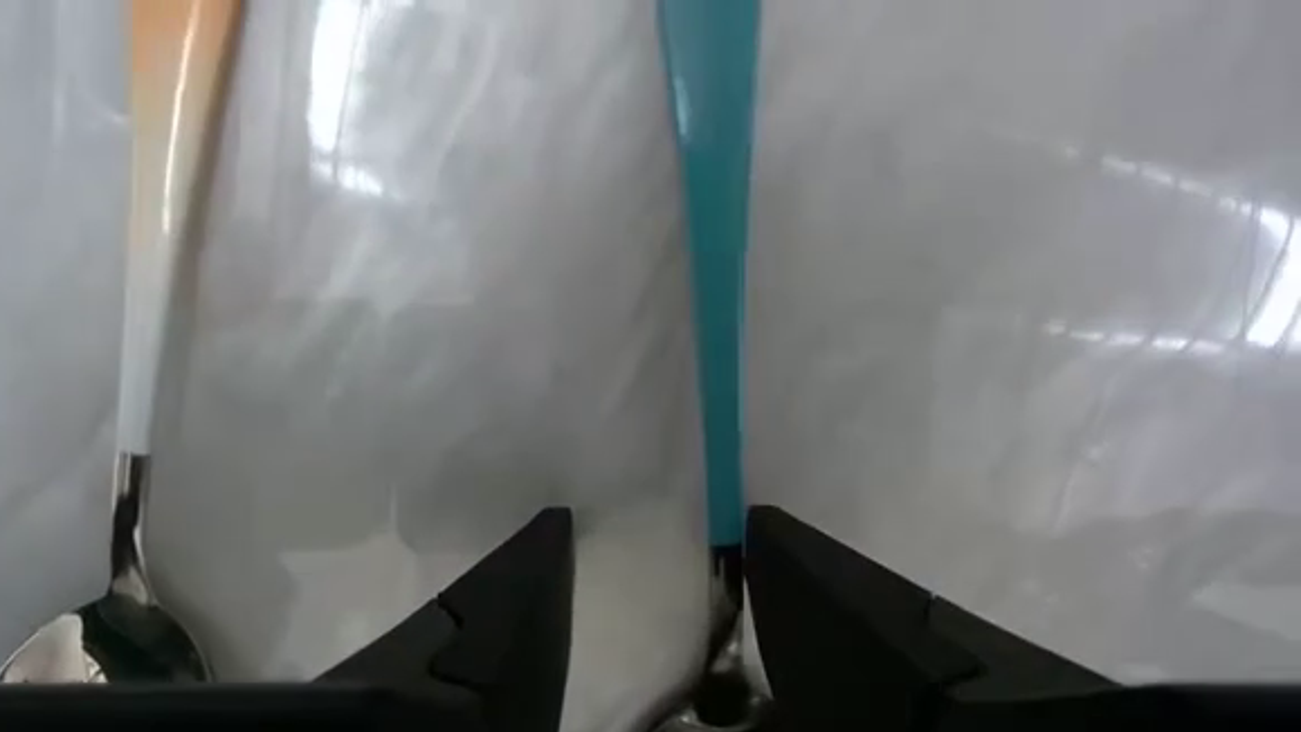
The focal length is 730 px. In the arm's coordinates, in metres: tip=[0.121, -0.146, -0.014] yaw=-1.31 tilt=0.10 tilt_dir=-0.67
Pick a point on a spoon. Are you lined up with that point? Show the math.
Spoon: pixel (115, 641)
Going straight down, the gripper lands at: (656, 537)
Error right in the picture: about -0.079 m
Error up in the picture: about -0.011 m
Picture right, in the arm's axes = (cos(yaw), sin(yaw)) = (cos(-1.31), sin(-1.31)) = (0.258, -0.966)
Picture up, in the arm's axes = (-sin(yaw), cos(yaw)) = (0.966, 0.258)
Move = error right * picture right + error up * picture up = -0.079 * (0.258, -0.966) + (-0.011) * (0.966, 0.258) = (-0.031, 0.073) m
Target = tip + move = (0.121, -0.146) + (-0.031, 0.073) = (0.090, -0.073) m
Distance to move = sqrt((-0.031)^2 + 0.073^2) = 0.079 m
Lined up (within 0.02 m)? 0.079 >= 0.02, so no
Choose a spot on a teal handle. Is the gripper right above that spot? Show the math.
Teal handle: pixel (708, 142)
Going straight down, the gripper lands at: (656, 537)
Error right in the picture: about 0.005 m
Error up in the picture: about 0.056 m
Picture right, in the arm's axes = (cos(yaw), sin(yaw)) = (cos(-1.31), sin(-1.31)) = (0.258, -0.966)
Picture up, in the arm's axes = (-sin(yaw), cos(yaw)) = (0.966, 0.258)
Move = error right * picture right + error up * picture up = 0.005 * (0.258, -0.966) + 0.056 * (0.966, 0.258) = (0.055, 0.010) m
Target = tip + move = (0.121, -0.146) + (0.055, 0.010) = (0.176, -0.136) m
Distance to move = sqrt(0.055^2 + 0.010^2) = 0.056 m
Lined up (within 0.02 m)? 0.056 >= 0.02, so no
